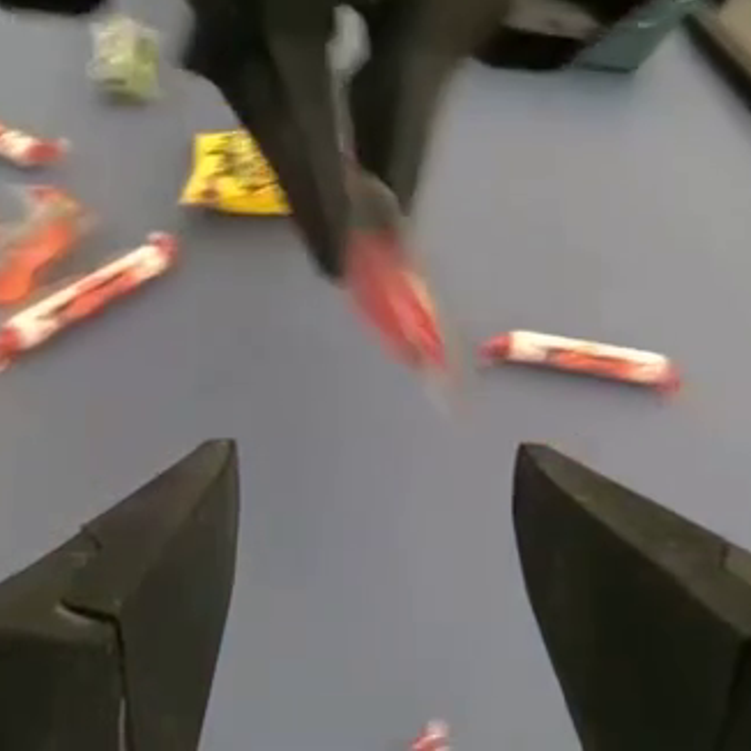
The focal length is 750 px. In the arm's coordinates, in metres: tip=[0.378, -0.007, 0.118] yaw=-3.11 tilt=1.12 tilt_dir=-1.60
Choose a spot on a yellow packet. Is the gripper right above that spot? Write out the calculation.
Yellow packet: pixel (231, 185)
Going straight down, the gripper lands at: (295, 723)
Gap right in the image ≈ -0.034 m
Gap up in the image ≈ 0.202 m
Image right, in the arm's axes = (cos(yaw), sin(yaw)) = (cos(-3.11), sin(-3.11)) = (-1.000, -0.032)
Image up, in the arm's axes = (-sin(yaw), cos(yaw)) = (0.032, -1.000)
Move = gap right × image right + gap up × image up = -0.034 × (-1.000, -0.032) + 0.202 × (0.032, -1.000) = (0.040, -0.201) m
Goal = tip + move = (0.378, -0.007) + (0.040, -0.201) = (0.418, -0.208) m
Distance to move = √(0.040² + (-0.201)²) = 0.205 m
Lined up (within 0.02 m)? 0.205 ≥ 0.02, so no
